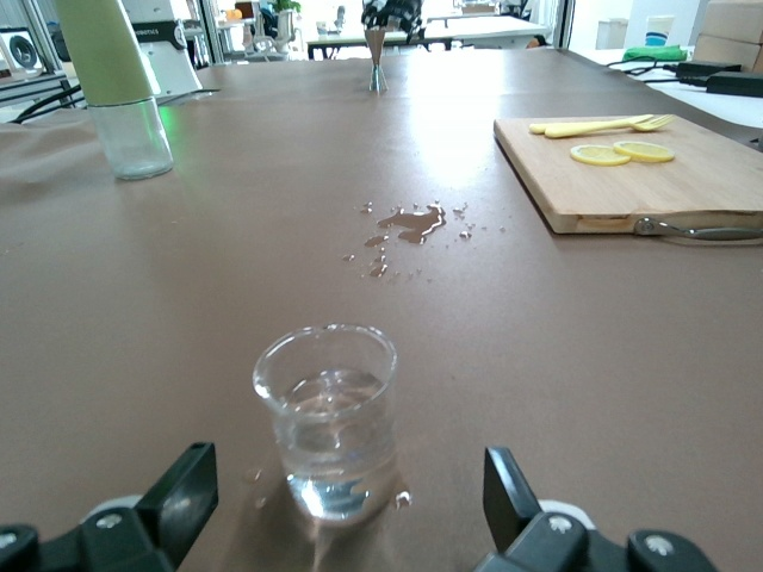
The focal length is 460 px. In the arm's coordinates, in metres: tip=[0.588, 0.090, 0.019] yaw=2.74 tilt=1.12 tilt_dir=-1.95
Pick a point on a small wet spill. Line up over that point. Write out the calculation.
Small wet spill: pixel (420, 223)
Spot straight below the gripper: (358, 480)
Error right in the picture ≈ 0.044 m
Error up in the picture ≈ 0.255 m
Picture right, in the arm's axes = (cos(yaw), sin(yaw)) = (cos(2.74), sin(2.74)) = (-0.920, 0.391)
Picture up, in the arm's axes = (-sin(yaw), cos(yaw)) = (-0.391, -0.920)
Move = error right · picture right + error up · picture up = 0.044 · (-0.920, 0.391) + 0.255 · (-0.391, -0.920) = (-0.140, -0.217) m
Goal = tip + move = (0.588, 0.090) + (-0.140, -0.217) = (0.448, -0.127) m
Length of the move = √((-0.140)² + (-0.217)²) = 0.258 m
Lined up already (within 0.02 m)? 0.258 ≥ 0.02, so no
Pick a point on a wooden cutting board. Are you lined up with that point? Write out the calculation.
Wooden cutting board: pixel (708, 187)
Spot straight below the gripper: (358, 480)
Error right in the picture ≈ 0.289 m
Error up in the picture ≈ 0.259 m
Picture right, in the arm's axes = (cos(yaw), sin(yaw)) = (cos(2.74), sin(2.74)) = (-0.920, 0.391)
Picture up, in the arm's axes = (-sin(yaw), cos(yaw)) = (-0.391, -0.920)
Move = error right · picture right + error up · picture up = 0.289 · (-0.920, 0.391) + 0.259 · (-0.391, -0.920) = (-0.367, -0.125) m
Goal = tip + move = (0.588, 0.090) + (-0.367, -0.125) = (0.221, -0.035) m
Length of the move = √((-0.367)² + (-0.125)²) = 0.388 m
Lined up (within 0.02 m)? 0.388 ≥ 0.02, so no
